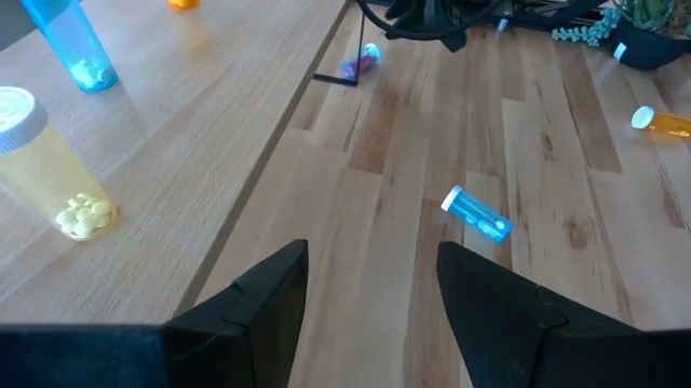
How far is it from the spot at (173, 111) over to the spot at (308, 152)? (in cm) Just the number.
19.4
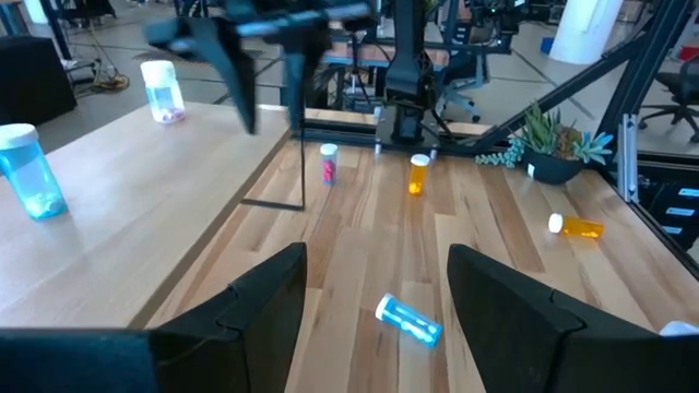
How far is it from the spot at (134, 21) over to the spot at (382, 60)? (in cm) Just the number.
538.2
